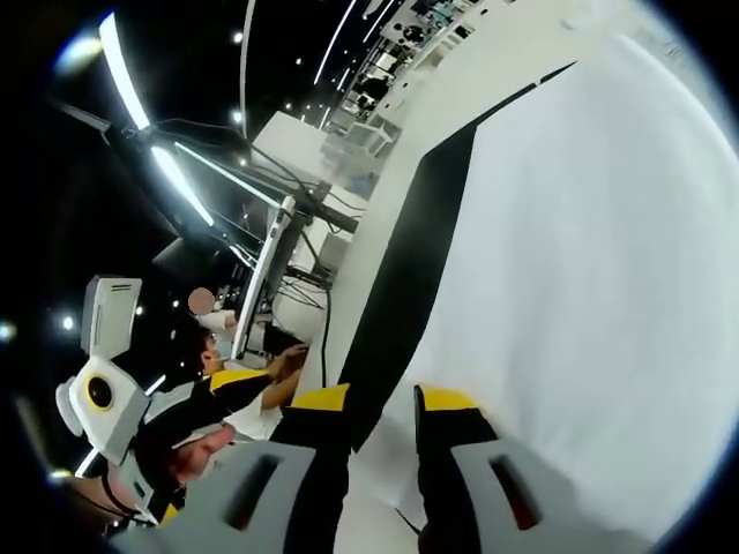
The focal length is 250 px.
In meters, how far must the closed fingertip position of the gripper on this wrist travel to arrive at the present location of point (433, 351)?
0.035

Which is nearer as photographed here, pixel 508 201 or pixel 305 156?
pixel 508 201

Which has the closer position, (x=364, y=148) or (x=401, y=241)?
(x=401, y=241)

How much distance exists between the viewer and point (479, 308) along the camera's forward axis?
0.363 feet

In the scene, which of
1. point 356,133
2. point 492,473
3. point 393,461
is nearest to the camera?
point 492,473

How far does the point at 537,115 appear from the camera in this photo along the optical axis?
0.361ft

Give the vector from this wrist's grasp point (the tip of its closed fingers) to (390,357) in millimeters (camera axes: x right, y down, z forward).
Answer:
(4, -10, 38)

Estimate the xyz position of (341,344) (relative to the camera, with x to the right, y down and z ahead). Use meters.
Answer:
(-0.042, 0.069, 0.265)

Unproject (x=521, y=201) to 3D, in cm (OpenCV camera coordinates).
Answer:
(7.6, -4.3, 10.9)

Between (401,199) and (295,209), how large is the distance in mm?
186

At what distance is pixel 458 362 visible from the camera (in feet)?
0.352

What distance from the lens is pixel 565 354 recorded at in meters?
0.062

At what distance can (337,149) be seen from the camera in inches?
126.06

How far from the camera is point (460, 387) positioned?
99 mm

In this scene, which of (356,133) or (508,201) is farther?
(356,133)

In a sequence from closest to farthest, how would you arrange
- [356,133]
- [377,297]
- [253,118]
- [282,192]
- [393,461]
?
[393,461], [377,297], [282,192], [356,133], [253,118]

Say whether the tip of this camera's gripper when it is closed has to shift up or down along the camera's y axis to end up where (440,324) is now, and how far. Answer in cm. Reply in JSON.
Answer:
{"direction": "up", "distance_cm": 3.8}

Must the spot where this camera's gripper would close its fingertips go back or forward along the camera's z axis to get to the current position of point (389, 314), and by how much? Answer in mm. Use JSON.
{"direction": "forward", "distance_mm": 68}

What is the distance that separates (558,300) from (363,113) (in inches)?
190.09

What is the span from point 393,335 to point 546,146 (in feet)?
0.534

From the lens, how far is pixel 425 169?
0.258 metres

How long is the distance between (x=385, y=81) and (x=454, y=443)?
5010 millimetres

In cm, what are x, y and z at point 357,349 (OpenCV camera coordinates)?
(-1.9, 6.1, 21.8)

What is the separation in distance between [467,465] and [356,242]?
367mm

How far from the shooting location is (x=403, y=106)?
201.3cm

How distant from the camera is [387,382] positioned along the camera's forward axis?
0.153 meters

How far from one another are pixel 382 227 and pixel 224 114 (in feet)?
13.164
